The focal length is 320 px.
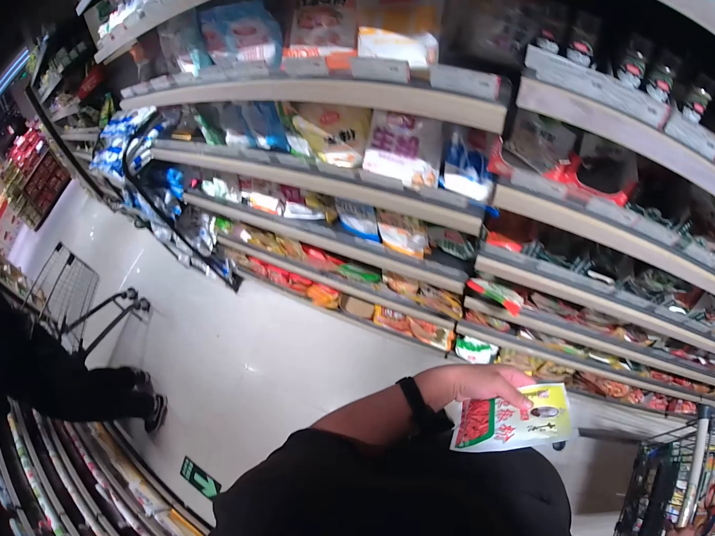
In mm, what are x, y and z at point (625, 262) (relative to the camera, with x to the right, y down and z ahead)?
(583, -18, 519)

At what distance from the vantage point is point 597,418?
3.661ft

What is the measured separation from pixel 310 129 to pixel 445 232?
1.325 feet

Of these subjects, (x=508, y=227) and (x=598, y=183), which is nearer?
(x=598, y=183)

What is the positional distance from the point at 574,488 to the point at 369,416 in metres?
1.561

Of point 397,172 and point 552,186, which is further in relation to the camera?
point 397,172

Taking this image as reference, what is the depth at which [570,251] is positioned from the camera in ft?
1.883

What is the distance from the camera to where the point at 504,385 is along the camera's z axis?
0.351 m

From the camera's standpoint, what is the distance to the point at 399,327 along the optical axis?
137.5 cm

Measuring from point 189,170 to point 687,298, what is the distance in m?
1.783

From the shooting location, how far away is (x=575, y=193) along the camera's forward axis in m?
0.414

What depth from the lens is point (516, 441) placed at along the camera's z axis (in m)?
0.294

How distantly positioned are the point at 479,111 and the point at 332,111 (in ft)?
1.040

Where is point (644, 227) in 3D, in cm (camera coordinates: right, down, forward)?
(47.6, -7.6, 37.1)

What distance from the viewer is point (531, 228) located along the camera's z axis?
1.997ft

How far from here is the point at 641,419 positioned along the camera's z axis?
1033 millimetres

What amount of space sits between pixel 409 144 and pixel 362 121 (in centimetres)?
11.2

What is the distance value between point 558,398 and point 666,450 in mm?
909

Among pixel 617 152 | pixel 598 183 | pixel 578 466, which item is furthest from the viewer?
pixel 578 466

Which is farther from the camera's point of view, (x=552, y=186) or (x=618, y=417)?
(x=618, y=417)

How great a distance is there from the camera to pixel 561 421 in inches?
11.42

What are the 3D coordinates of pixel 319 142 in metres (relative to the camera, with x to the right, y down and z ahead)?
(-0.089, -0.262, 0.633)

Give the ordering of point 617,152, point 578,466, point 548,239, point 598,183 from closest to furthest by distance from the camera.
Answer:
point 617,152
point 598,183
point 548,239
point 578,466
